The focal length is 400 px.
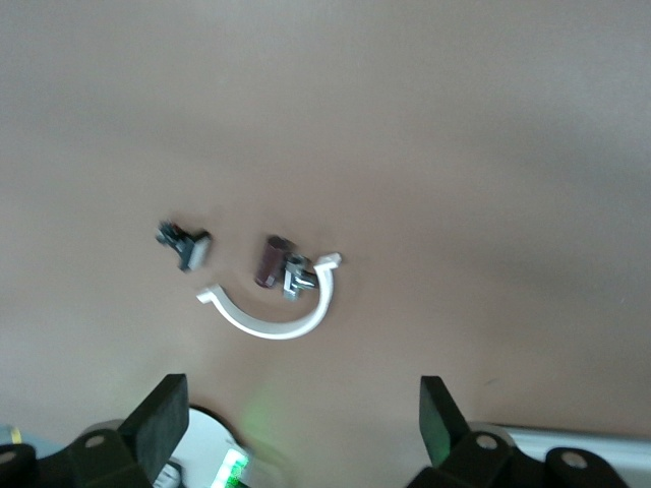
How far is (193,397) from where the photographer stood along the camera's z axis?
24.95 inches

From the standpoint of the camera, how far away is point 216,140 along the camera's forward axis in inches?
17.26

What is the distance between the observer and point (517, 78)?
1.186 ft

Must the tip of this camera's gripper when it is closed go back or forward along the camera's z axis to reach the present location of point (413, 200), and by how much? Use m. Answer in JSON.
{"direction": "forward", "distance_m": 0.265}

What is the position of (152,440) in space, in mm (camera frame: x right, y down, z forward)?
(-55, 60, 122)

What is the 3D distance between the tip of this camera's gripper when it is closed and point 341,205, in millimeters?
305

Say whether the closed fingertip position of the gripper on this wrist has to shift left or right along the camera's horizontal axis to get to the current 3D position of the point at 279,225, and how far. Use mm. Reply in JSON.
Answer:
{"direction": "left", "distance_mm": 49}

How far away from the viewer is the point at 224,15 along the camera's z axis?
1.250ft

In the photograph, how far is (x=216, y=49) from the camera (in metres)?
0.396

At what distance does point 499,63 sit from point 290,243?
287 millimetres

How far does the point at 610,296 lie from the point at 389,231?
10.20 inches

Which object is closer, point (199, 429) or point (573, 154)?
point (573, 154)

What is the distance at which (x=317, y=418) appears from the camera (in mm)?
607

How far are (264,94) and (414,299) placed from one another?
29.1 cm

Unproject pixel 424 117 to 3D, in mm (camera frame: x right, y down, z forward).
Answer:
(95, -130, 390)

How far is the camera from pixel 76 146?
0.472 meters

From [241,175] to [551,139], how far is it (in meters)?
0.325

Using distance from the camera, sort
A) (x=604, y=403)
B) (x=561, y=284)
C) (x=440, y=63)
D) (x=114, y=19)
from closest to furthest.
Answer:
(x=440, y=63), (x=114, y=19), (x=561, y=284), (x=604, y=403)

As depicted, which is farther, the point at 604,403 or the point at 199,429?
the point at 199,429

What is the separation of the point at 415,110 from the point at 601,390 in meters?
0.425

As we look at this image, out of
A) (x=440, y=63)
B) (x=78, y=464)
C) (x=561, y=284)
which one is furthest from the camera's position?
(x=561, y=284)

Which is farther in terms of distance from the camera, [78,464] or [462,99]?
[462,99]

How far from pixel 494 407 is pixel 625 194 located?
317 mm

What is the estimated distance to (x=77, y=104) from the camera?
17.62 inches

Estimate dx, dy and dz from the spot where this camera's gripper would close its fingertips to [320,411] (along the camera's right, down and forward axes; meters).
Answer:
(-0.002, 0.186, 0.434)

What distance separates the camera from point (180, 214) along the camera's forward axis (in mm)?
488

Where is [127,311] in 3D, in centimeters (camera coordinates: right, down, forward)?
(-29.6, 9.3, 57.7)
